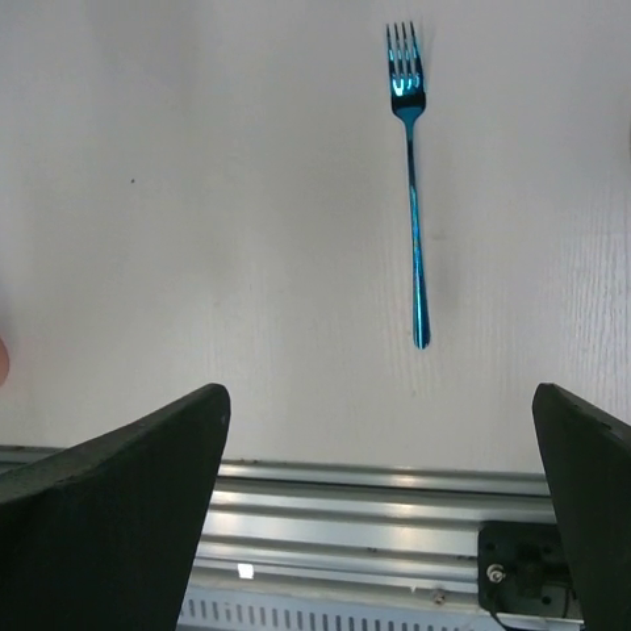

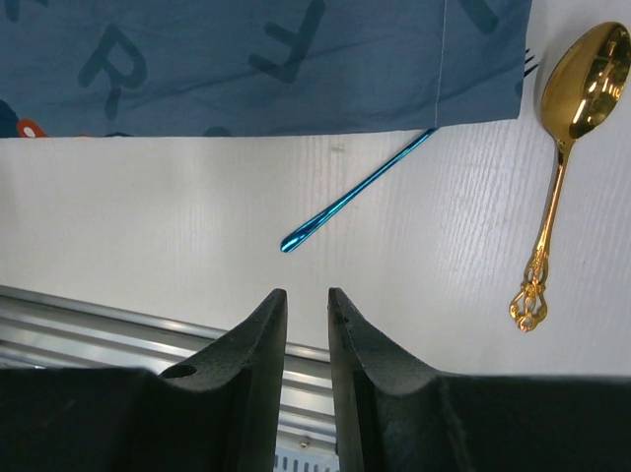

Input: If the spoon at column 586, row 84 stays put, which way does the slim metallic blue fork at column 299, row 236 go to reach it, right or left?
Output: right
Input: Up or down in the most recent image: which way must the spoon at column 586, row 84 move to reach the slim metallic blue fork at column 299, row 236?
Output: down
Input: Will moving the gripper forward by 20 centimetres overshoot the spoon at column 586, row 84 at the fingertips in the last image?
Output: yes
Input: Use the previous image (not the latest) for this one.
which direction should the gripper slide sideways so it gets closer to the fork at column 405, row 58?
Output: right
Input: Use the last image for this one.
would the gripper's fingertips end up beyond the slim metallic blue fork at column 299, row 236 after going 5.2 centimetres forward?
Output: no
